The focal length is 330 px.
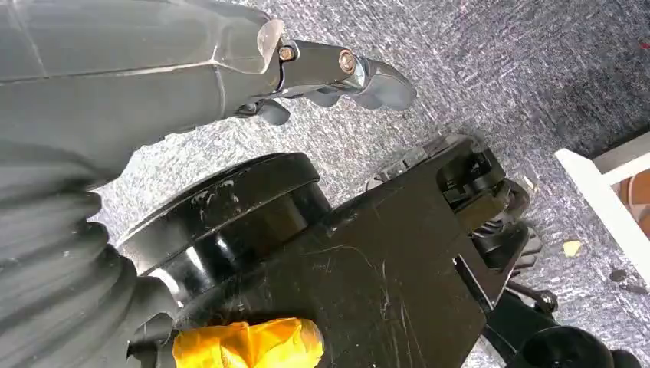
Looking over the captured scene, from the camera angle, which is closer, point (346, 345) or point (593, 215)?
point (346, 345)

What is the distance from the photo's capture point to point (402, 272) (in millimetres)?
121

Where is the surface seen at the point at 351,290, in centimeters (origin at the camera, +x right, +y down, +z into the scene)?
(0.6, 3.4, 11.1)

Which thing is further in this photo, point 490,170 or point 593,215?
point 593,215

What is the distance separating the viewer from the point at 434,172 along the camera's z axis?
146 mm

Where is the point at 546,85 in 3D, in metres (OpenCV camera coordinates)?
(0.206, -0.101, 0.317)

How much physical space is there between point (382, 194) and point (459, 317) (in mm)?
56

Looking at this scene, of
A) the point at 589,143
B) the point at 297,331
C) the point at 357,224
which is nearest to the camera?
the point at 297,331

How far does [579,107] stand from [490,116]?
0.077 meters

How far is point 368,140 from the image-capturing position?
0.413 metres

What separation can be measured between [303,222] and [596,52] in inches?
13.11

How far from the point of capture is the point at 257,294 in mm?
101

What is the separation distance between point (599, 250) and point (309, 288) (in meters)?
0.356

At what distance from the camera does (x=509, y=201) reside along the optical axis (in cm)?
15.5

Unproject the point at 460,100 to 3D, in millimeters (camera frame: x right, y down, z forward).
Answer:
(136, -96, 354)

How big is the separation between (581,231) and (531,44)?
0.193m

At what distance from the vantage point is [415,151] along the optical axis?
1.264 feet

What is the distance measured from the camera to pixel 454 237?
0.139 meters

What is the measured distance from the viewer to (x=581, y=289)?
34.4 centimetres

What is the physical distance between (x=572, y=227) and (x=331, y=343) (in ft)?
1.107

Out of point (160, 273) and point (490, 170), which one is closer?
point (160, 273)

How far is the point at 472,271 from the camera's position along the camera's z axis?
13.7cm

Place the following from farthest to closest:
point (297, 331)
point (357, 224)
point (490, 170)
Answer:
1. point (490, 170)
2. point (357, 224)
3. point (297, 331)
